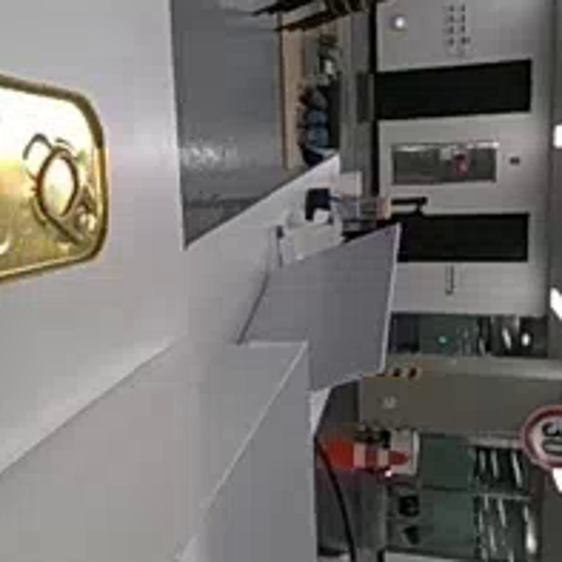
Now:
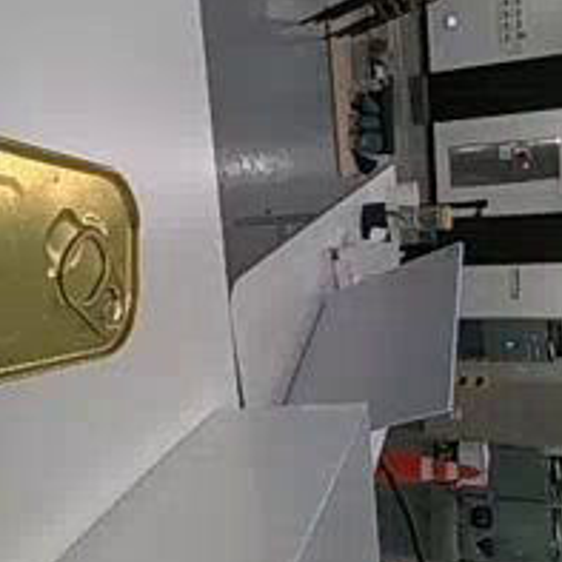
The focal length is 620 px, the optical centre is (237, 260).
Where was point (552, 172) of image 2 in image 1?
[487, 175]
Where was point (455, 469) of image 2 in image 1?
[386, 455]
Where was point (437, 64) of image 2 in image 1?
[384, 63]
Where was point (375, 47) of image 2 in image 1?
[325, 43]
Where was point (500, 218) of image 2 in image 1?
[437, 216]
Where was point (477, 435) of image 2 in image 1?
[409, 423]
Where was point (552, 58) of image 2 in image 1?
[491, 65]
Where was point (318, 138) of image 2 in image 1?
[267, 127]
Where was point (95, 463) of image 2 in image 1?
[66, 372]
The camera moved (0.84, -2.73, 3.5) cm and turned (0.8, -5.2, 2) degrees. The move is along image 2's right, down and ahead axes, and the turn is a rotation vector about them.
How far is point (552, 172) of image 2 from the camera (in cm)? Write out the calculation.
Same point in image 1: (487, 175)
Lens distortion: small
With the camera's turn undone = (487, 175) rotated by (-0.8, 5.2, -2) degrees = (551, 170)
Parallax in y = 170 − 172 = -2 px, too small to triangulate
Depth by eye ≈ 956.6 cm
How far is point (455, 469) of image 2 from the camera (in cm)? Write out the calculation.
Same point in image 1: (386, 455)
Lens distortion: small
With the camera's turn undone = (386, 455) rotated by (-0.8, 5.2, -2) degrees = (455, 464)
Parallax in y = 464 − 469 = -5 px, too small to triangulate
Depth by eye ≈ 403.5 cm
